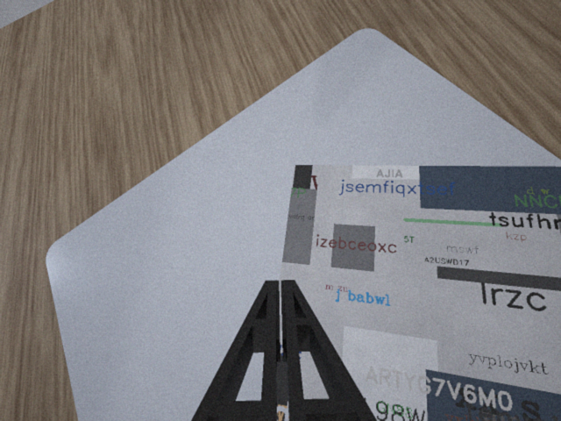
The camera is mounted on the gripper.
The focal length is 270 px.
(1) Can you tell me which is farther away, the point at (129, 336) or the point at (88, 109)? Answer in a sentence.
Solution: Of the point at (129, 336) and the point at (88, 109), the one with the larger depth is the point at (88, 109).
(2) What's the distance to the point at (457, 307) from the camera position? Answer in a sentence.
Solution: The point at (457, 307) appears at a camera distance of 15.7 centimeters.
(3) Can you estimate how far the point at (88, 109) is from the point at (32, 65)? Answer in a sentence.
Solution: Taking depth into account, the point at (32, 65) and the point at (88, 109) are 15.7 centimeters apart.
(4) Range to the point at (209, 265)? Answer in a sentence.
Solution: Looking through the camera, the point at (209, 265) is about 20.3 centimeters away.
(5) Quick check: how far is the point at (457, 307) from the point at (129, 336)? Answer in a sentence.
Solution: The direct distance between the point at (457, 307) and the point at (129, 336) works out to 22.5 centimeters.
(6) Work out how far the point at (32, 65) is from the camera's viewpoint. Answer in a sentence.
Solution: Relative to the camera, the point at (32, 65) sits at a depth of 36.3 centimeters.
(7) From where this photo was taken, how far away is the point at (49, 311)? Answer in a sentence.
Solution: Relative to the camera, the point at (49, 311) sits at a depth of 22.4 centimeters.
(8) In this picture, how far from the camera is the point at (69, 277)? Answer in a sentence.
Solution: The distance from the camera to the point at (69, 277) is 22.9 centimeters.
